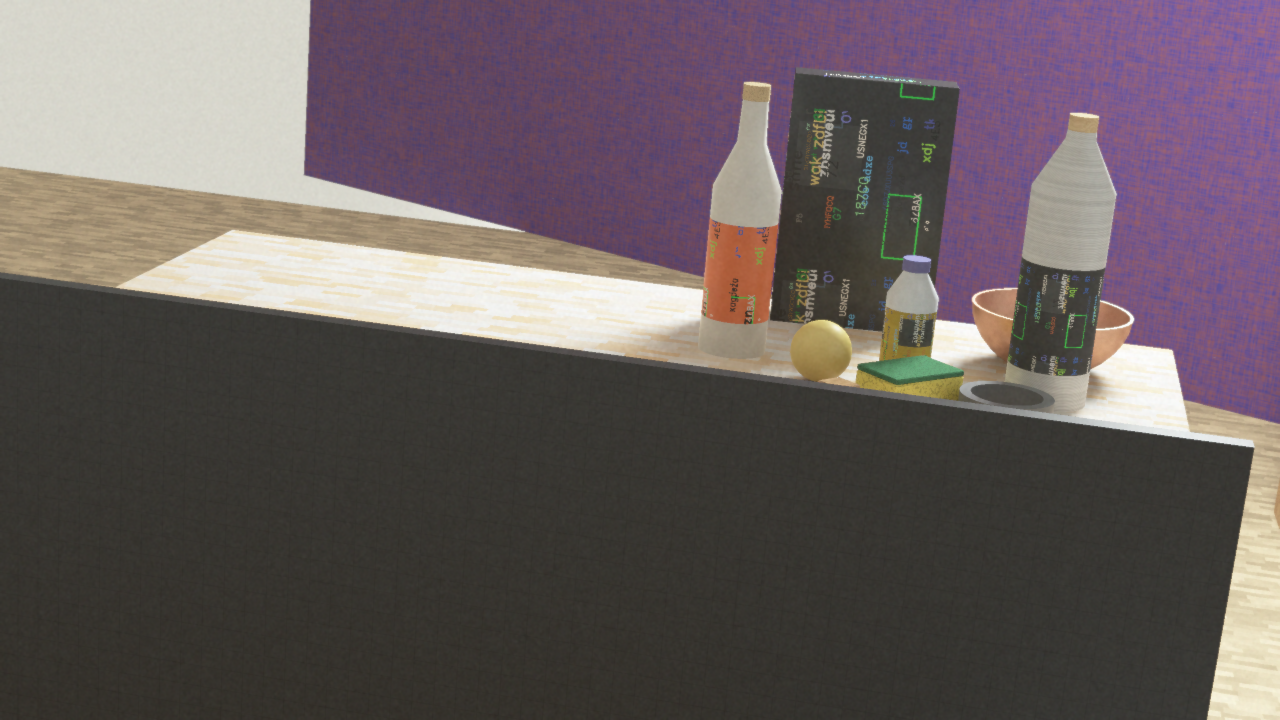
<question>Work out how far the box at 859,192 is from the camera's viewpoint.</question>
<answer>2.37 m</answer>
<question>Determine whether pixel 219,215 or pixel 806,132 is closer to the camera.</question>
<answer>pixel 806,132</answer>
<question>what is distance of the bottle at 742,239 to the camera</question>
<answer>2.20 m</answer>
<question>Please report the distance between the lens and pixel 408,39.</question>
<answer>7.24 m</answer>
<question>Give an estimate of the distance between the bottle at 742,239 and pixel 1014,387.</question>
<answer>0.33 m</answer>
